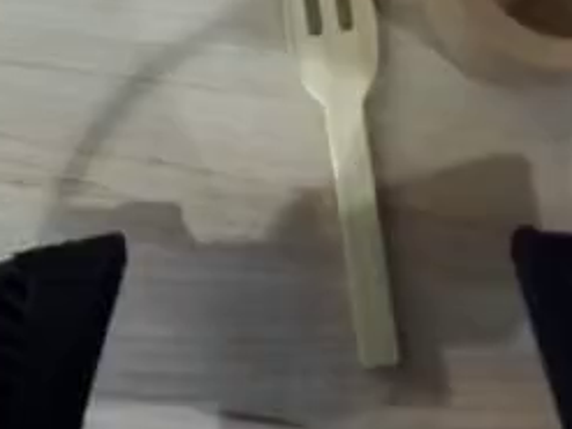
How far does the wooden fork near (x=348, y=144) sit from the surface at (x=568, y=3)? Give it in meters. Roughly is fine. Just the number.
0.07
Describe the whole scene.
A pale fork lies on a light, wood-grained surface with its tines cut off by the top of the picture. Part of a round, beige-rimmed object shows in the top right corner. Black gripper fingers reach in from both sides, and soft shadows fall across the surface.
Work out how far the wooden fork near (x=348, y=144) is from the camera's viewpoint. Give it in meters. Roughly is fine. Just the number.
0.24
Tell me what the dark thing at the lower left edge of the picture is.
It is one of the gripper's black fingers.
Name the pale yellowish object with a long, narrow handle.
It is a fork.
